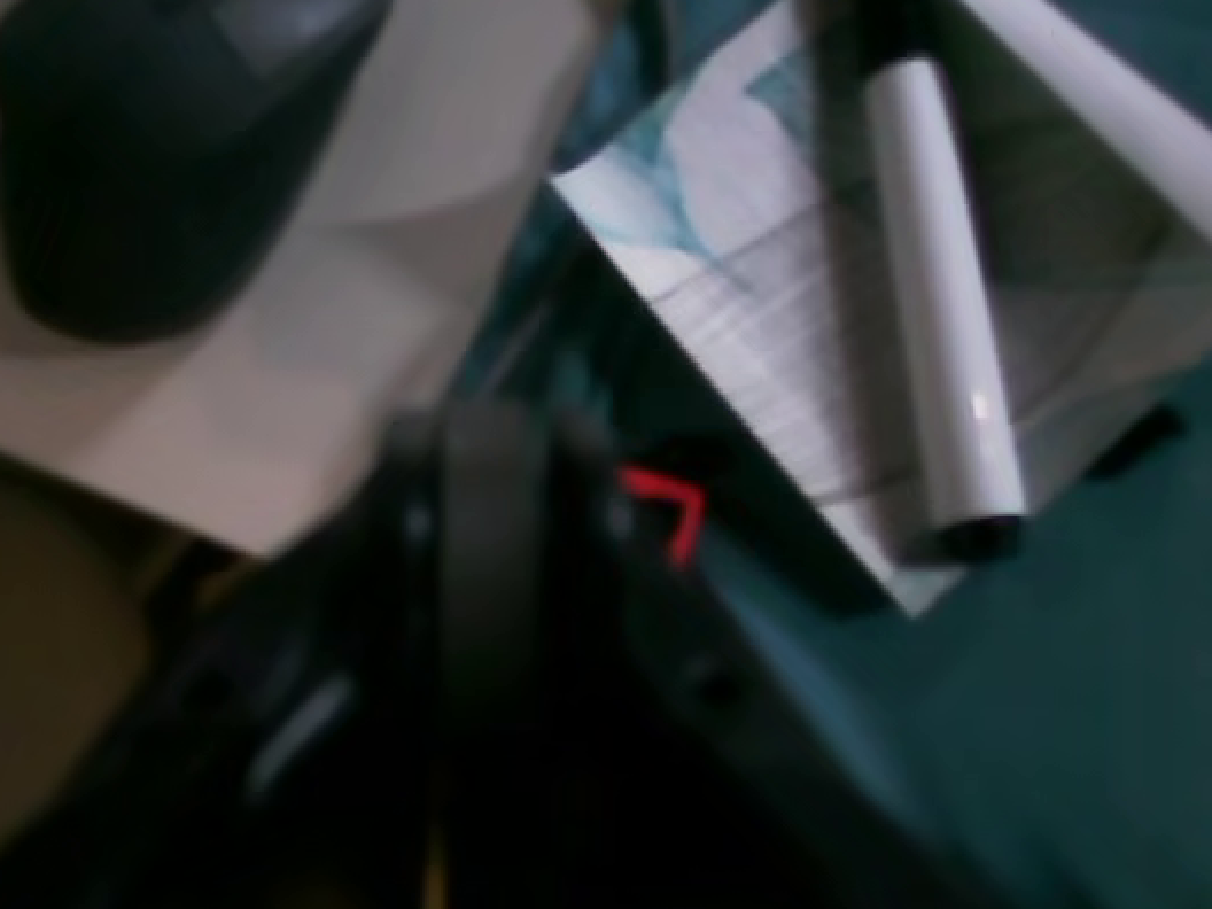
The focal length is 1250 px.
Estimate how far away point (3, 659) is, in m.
0.648
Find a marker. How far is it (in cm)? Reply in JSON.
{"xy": [935, 313], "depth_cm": 24.4}
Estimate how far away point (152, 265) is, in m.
0.281
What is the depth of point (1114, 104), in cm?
23.1
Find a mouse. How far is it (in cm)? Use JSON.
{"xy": [177, 88], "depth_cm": 26.5}
